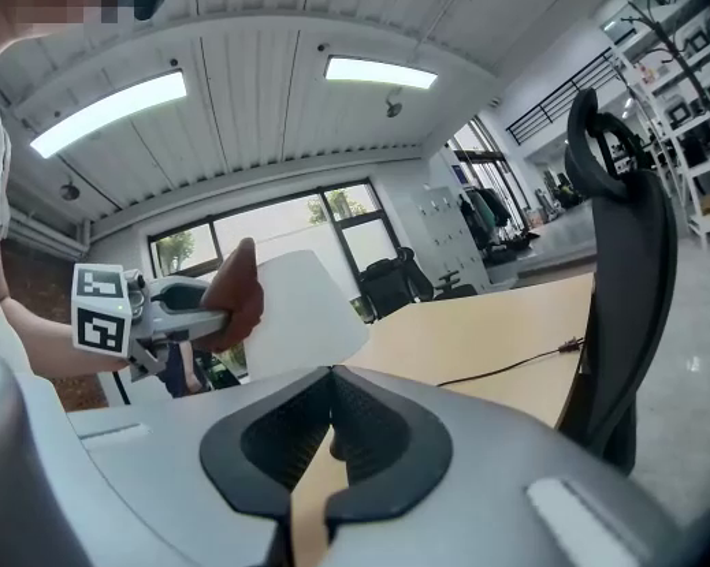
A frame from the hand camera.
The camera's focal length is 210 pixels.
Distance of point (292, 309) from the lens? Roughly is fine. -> 0.3 meters
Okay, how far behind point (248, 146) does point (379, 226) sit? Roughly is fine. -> 1.4 meters
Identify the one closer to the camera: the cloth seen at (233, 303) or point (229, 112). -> The cloth seen at (233, 303)
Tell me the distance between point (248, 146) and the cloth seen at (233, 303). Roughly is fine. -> 2.4 meters
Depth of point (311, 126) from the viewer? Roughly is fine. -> 1.9 meters
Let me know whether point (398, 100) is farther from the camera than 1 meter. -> Yes
